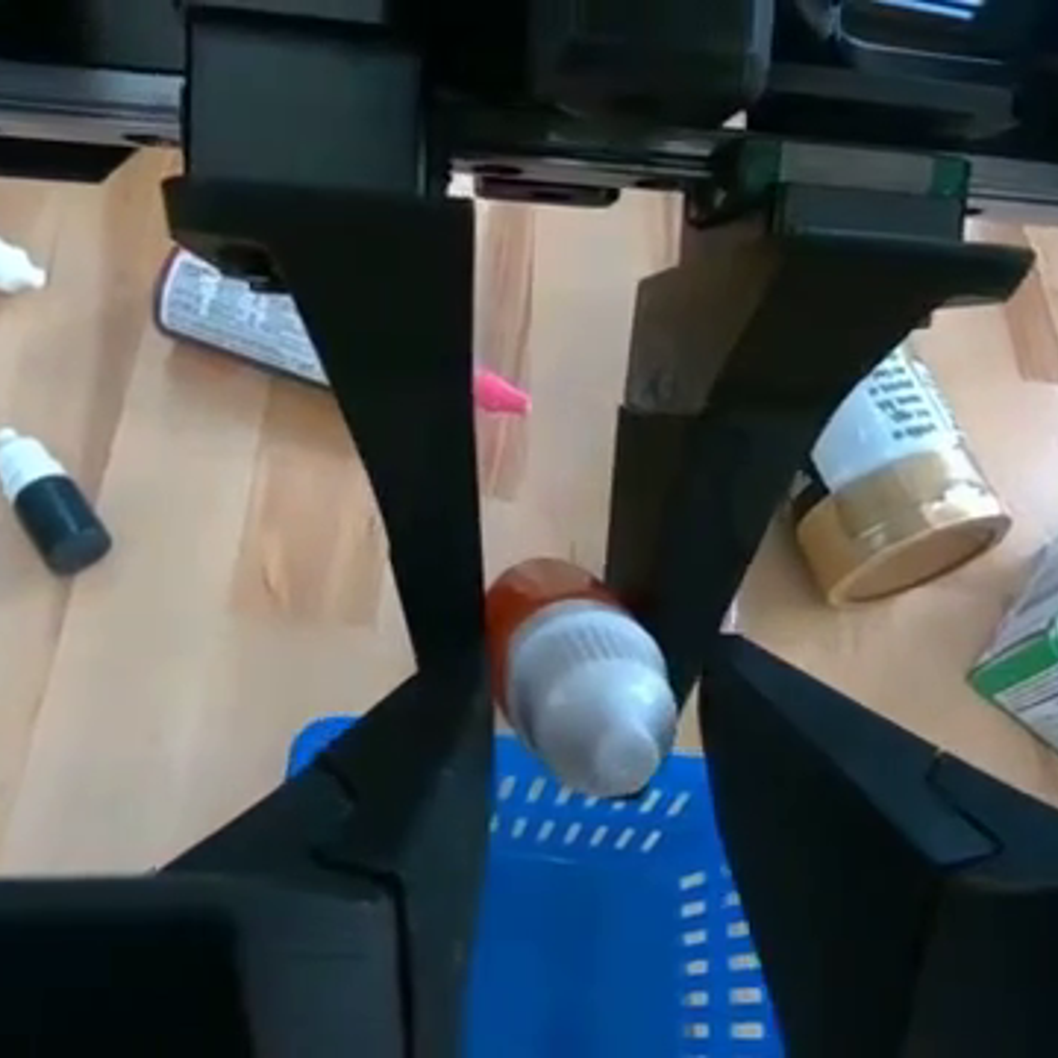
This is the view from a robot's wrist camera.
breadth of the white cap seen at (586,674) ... 21 millimeters.
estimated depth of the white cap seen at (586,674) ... 93 millimeters.
